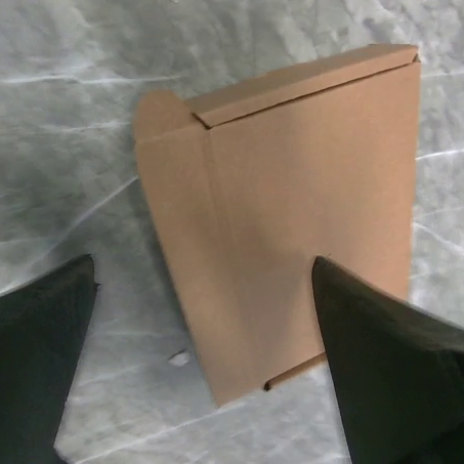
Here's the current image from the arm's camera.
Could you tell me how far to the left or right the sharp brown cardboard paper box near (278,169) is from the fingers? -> right by 2.6cm
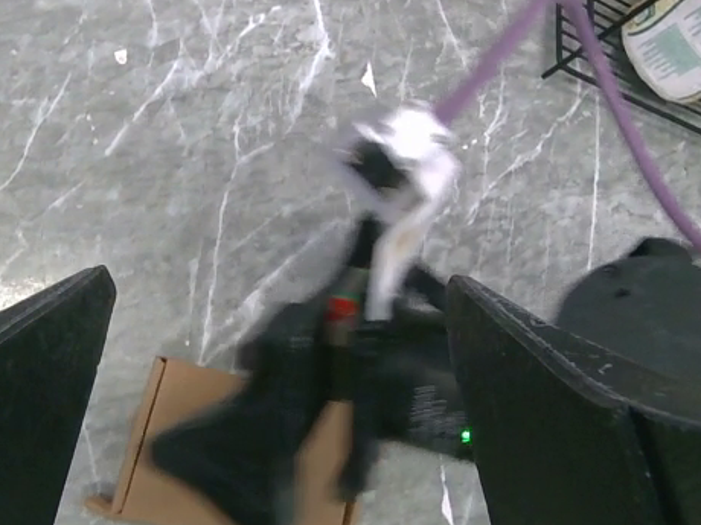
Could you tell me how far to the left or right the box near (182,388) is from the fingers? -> left by 5.9cm
